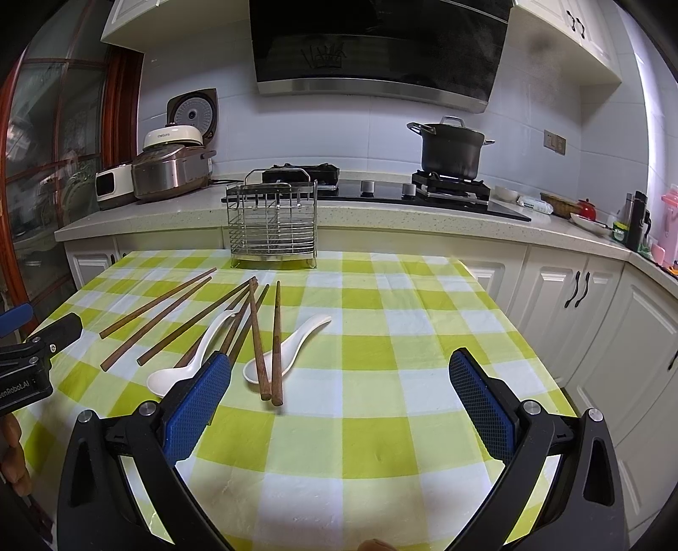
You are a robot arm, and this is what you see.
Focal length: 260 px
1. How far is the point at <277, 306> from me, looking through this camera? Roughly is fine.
Roughly 14 inches from the viewpoint.
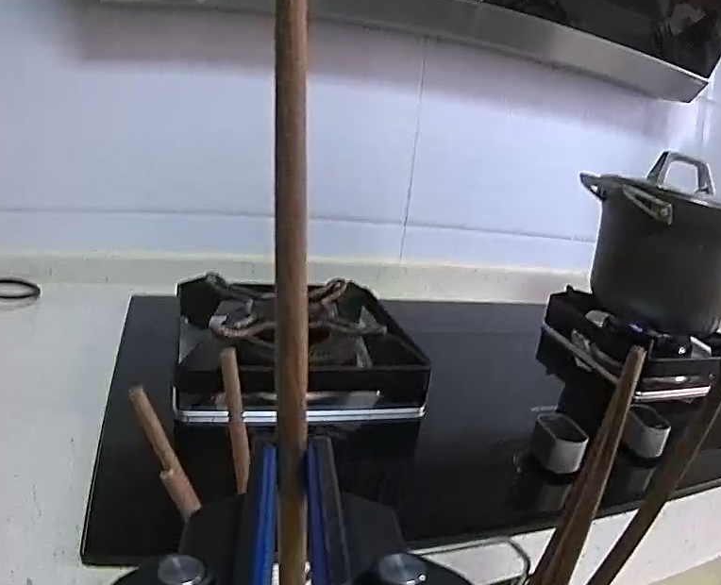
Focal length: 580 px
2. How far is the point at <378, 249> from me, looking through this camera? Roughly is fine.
Roughly 34 inches from the viewpoint.
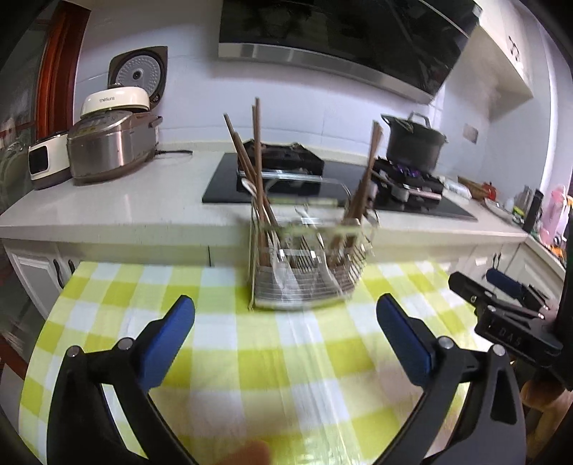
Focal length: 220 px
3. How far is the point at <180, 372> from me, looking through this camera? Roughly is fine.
Roughly 8 inches from the viewpoint.
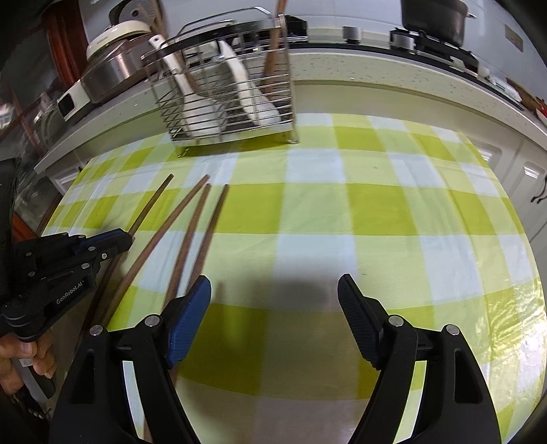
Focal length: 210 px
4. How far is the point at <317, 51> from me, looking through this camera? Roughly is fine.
Roughly 8 inches from the viewpoint.
